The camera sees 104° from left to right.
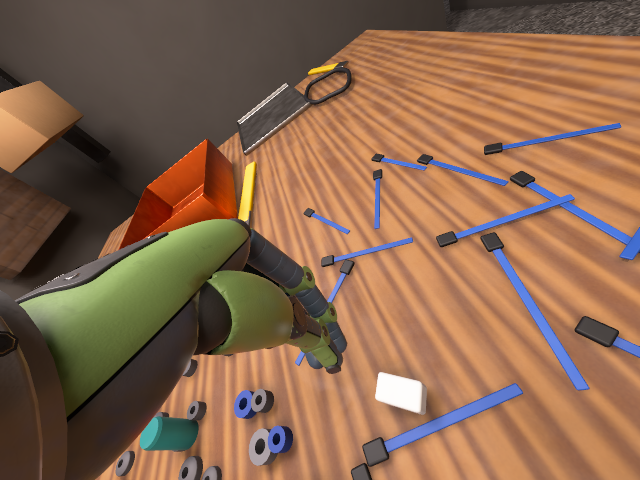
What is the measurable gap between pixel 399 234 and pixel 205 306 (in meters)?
0.394

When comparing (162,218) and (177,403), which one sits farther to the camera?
(162,218)

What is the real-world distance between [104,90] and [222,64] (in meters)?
0.858

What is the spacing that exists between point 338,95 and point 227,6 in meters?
1.547

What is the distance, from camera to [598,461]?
20.5 cm

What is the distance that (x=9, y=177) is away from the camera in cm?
135.9

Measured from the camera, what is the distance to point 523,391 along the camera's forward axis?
0.815 ft

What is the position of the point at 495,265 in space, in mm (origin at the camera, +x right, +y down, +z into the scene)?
(228, 33, 326)

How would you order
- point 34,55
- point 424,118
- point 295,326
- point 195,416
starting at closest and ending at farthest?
point 295,326 < point 195,416 < point 424,118 < point 34,55

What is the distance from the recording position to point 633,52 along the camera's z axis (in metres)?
0.402

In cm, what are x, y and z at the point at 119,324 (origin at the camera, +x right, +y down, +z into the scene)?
(-4.1, 1.7, 5.1)

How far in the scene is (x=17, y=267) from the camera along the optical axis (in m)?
1.160

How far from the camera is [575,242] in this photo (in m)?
0.297

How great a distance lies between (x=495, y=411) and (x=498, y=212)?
25.4 cm

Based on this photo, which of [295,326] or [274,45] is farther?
[274,45]

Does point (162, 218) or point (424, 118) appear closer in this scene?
point (424, 118)

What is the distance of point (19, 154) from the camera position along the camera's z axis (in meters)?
1.210

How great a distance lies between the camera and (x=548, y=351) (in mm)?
256

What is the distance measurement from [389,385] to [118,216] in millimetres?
2418

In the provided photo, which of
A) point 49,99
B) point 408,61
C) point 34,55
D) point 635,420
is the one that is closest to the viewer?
point 635,420

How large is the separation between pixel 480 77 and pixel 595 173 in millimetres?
357

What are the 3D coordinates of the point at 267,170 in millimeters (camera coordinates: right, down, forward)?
(-175, -232, 835)

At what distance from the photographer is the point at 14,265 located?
115.5 centimetres
